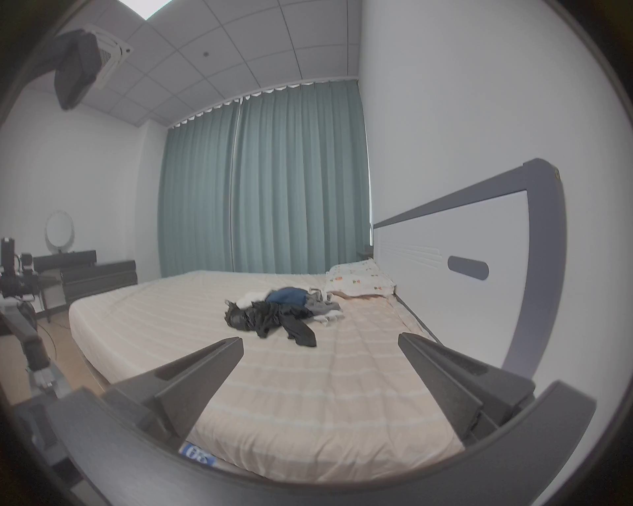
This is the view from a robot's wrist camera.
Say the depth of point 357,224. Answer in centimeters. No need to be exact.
187
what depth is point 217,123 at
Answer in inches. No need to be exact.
77
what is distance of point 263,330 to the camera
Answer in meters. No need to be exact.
0.57
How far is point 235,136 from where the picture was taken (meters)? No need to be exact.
1.94
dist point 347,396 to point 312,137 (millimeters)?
2289
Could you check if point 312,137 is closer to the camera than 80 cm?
no
